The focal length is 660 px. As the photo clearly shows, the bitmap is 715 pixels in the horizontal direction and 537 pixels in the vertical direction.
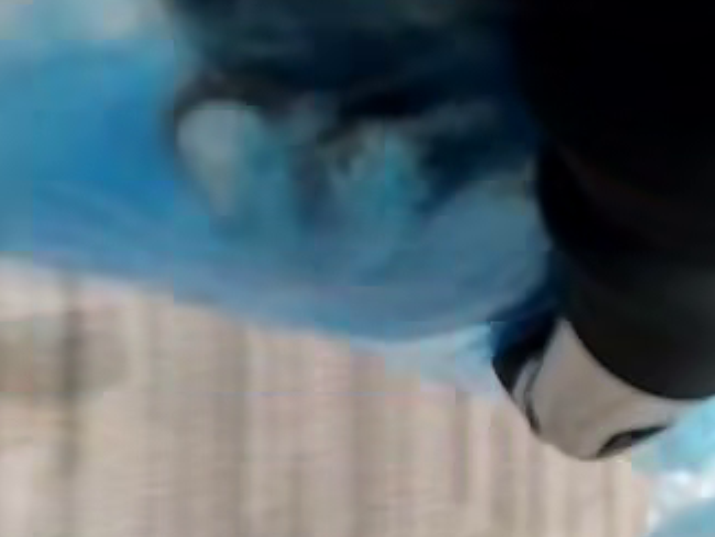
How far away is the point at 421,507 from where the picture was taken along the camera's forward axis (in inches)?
24.21

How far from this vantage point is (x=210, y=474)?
0.547m

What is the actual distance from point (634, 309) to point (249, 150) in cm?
5.4

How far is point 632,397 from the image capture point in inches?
3.48

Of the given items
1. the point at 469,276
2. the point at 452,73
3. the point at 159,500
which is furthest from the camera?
the point at 159,500

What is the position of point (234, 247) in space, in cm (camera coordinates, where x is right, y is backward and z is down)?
(-1.8, -10.5, -0.3)

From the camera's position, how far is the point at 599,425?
0.331 ft

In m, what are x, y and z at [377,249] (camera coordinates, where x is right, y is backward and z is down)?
(0.003, -0.108, -0.003)

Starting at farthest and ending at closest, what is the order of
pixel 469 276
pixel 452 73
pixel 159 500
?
pixel 159 500 → pixel 469 276 → pixel 452 73

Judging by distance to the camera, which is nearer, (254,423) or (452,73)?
(452,73)

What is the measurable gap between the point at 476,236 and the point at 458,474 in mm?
573

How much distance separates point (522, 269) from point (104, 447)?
19.15 inches

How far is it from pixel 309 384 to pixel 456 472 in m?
0.177

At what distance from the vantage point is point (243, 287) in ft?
0.383

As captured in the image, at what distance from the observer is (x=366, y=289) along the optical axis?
11.9cm

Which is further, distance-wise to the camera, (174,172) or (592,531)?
(592,531)

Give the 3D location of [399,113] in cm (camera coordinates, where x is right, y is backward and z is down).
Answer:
(0.6, -8.9, -2.0)

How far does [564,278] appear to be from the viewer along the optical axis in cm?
8.2

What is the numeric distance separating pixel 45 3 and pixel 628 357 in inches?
3.18

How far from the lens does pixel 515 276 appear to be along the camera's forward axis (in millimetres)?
115

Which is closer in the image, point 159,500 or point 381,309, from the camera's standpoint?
point 381,309

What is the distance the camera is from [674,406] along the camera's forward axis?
0.090 m

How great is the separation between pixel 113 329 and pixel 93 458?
3.87 inches
